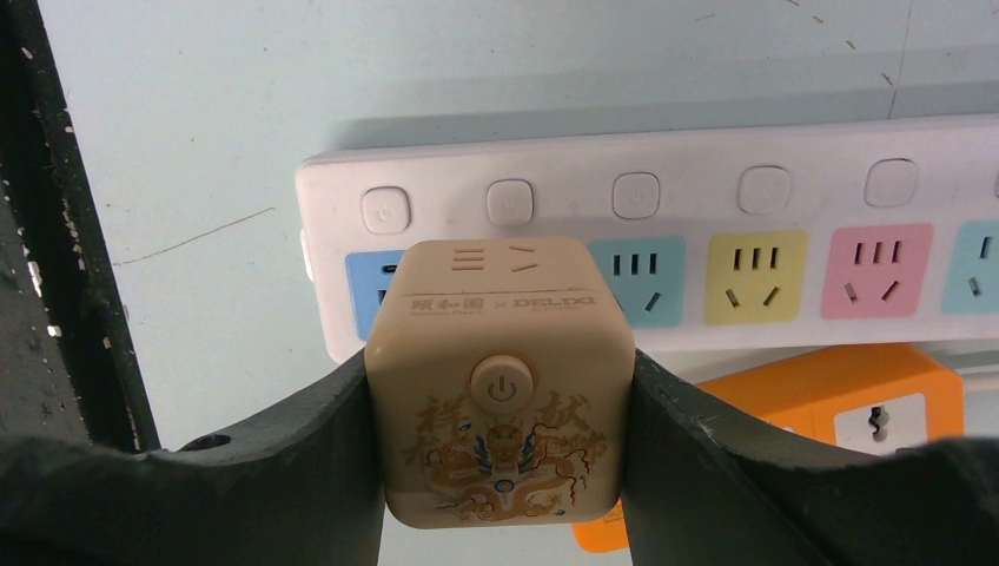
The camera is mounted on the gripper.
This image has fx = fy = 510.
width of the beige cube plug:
54 mm
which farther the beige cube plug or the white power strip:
the white power strip
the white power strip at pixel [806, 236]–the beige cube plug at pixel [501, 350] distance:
128 mm
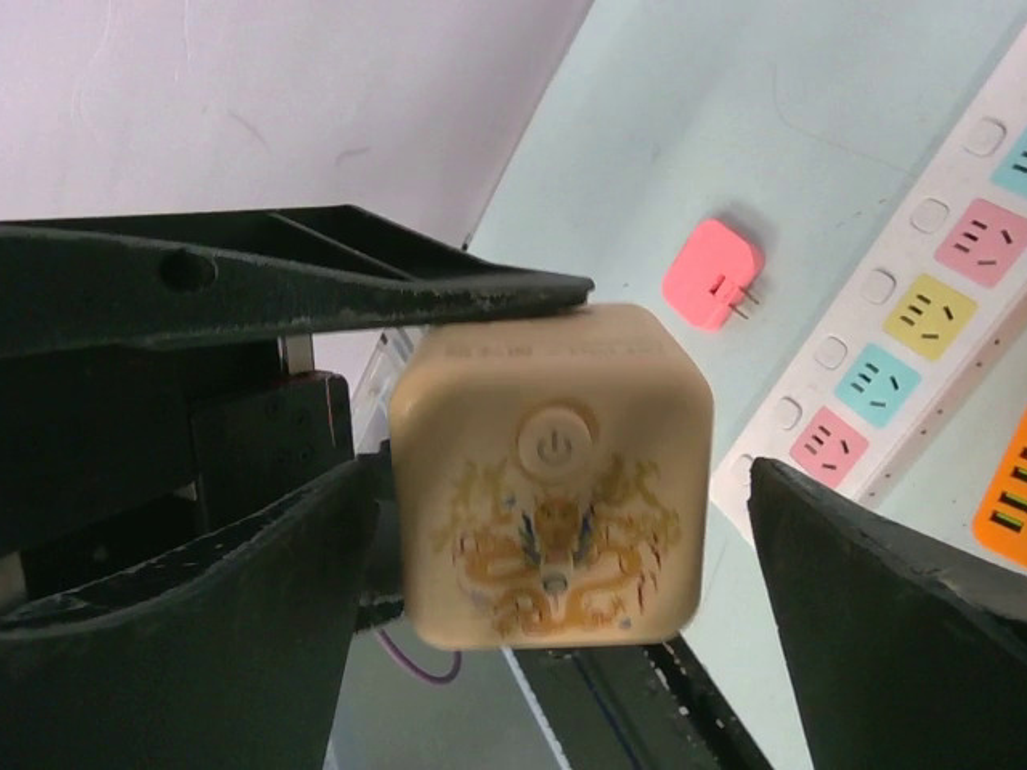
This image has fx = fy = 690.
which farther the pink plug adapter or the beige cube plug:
the pink plug adapter
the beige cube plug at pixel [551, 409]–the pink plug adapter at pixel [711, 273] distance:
370 mm
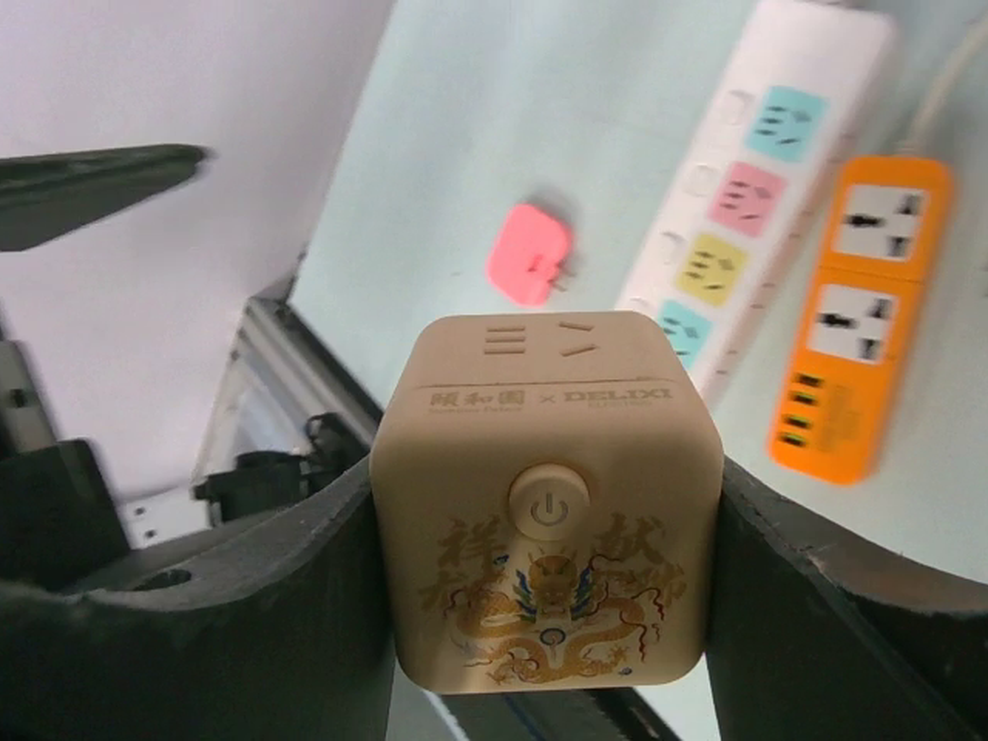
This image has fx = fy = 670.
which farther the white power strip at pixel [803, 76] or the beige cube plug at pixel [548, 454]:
the white power strip
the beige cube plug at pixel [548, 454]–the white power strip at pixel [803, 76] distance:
316 mm
